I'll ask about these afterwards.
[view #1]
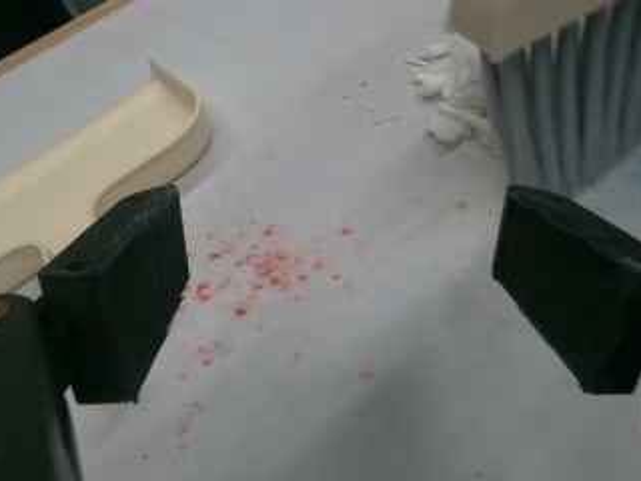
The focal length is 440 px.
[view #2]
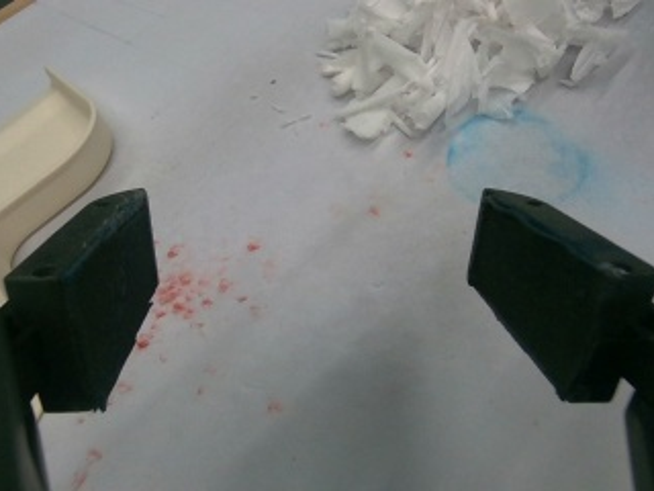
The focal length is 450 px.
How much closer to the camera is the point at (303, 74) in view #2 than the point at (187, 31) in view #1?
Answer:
103 mm
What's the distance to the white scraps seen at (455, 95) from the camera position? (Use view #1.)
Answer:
200 mm
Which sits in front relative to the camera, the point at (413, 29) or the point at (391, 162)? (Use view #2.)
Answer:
The point at (391, 162)
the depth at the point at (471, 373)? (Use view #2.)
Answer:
125 mm
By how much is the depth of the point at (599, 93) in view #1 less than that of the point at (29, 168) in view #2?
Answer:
67 mm
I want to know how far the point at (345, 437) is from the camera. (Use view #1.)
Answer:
127 mm
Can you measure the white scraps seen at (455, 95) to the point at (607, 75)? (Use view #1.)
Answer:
66 mm
